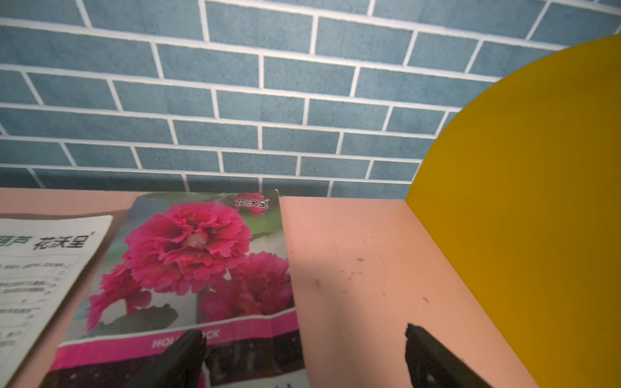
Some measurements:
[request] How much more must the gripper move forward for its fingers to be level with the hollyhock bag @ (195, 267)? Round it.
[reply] 5 centimetres
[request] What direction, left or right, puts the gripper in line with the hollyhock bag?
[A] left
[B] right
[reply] [A]
